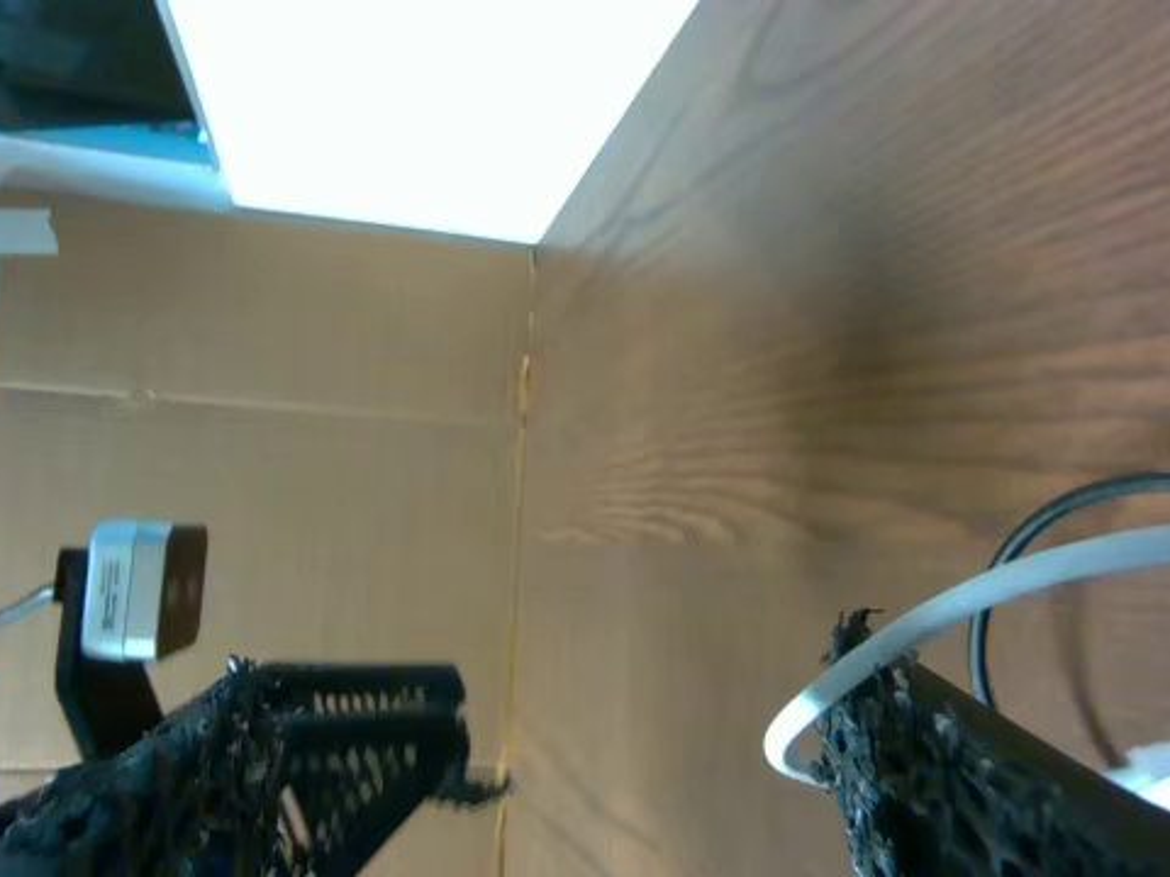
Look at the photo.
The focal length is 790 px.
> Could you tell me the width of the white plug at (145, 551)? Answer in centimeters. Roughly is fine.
4
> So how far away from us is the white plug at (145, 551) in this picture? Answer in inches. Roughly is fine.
9
